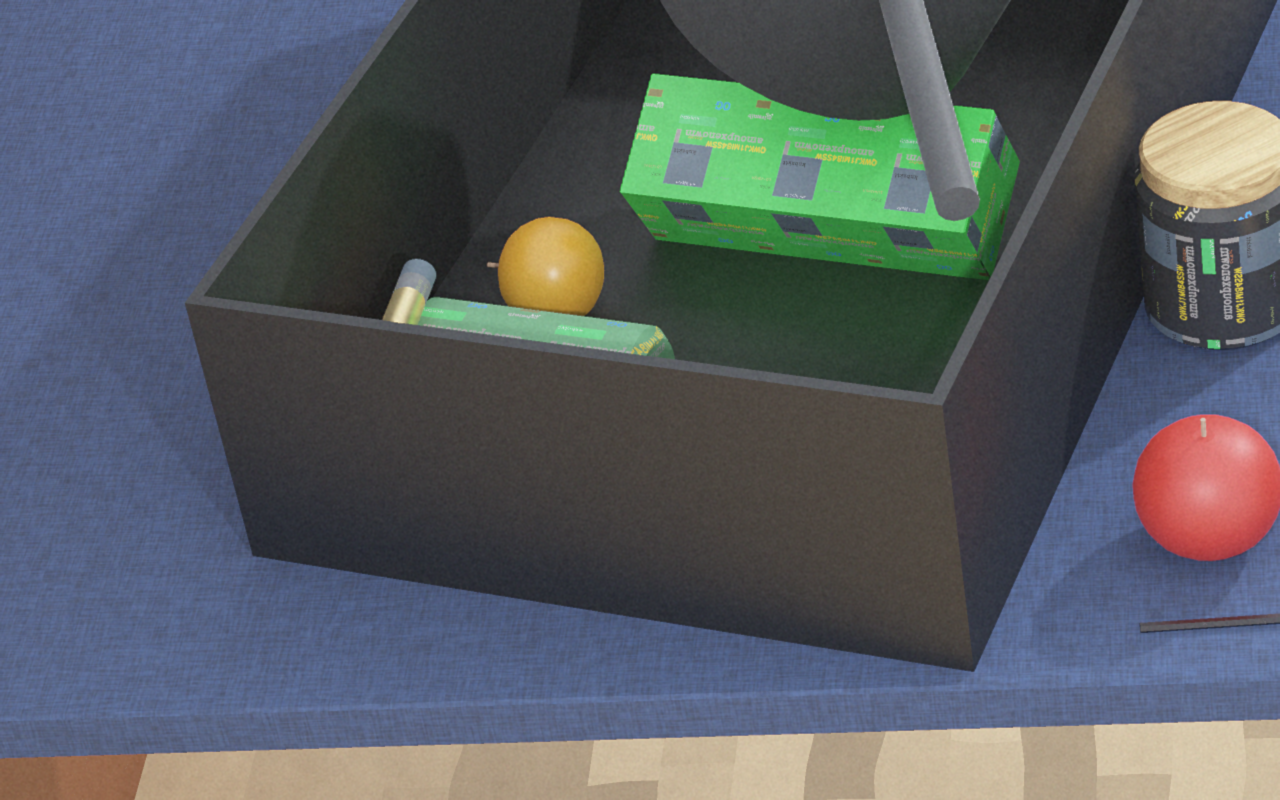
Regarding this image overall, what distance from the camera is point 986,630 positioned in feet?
6.36

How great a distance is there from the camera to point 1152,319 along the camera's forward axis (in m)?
2.11

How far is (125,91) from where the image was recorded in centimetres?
244.0

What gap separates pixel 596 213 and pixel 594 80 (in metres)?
0.14

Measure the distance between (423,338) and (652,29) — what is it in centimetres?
53.5

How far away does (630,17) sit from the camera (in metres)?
2.42

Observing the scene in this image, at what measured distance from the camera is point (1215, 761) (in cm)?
288.2

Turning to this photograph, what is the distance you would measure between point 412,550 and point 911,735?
99.4cm

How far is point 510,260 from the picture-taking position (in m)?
2.15

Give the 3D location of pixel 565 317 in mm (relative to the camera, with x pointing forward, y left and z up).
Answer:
(2087, 40, 44)

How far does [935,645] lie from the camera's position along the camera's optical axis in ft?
6.32

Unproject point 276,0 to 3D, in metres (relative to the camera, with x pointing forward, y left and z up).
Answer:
(2.498, 0.231, 0.254)

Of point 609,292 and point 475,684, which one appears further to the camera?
point 609,292

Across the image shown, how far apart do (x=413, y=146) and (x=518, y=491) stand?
0.29 metres

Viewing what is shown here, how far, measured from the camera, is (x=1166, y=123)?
6.799 ft

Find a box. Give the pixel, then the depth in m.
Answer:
(809, 181), 2.145 m

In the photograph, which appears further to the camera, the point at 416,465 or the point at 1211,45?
the point at 1211,45

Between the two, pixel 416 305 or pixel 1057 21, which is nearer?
pixel 416 305
